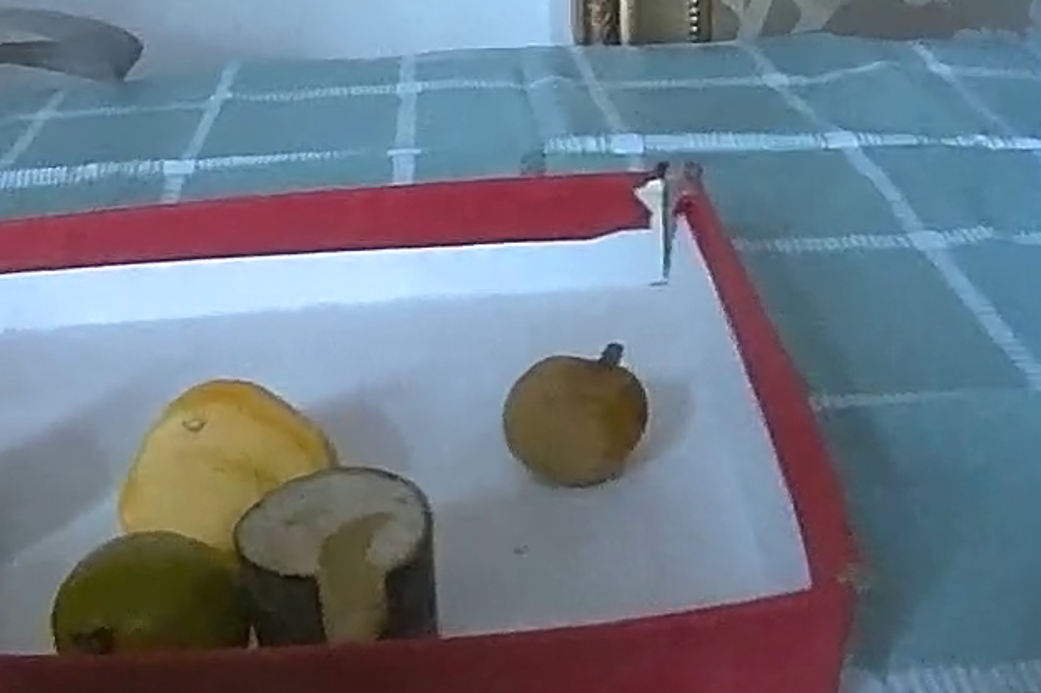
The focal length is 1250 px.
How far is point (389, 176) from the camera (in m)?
0.473
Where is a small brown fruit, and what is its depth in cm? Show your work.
Location: (579, 414)
Edges: (503, 433), (647, 406)
Size in the image = sqrt((647 - 503)^2 + (433 - 406)^2) = 147 px
Real size: about 3.2 cm
Distance = focal length * real size / size in the image = 1250 * 3.2 / 147 = 27.2 cm
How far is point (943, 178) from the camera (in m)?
0.454
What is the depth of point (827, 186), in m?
0.452
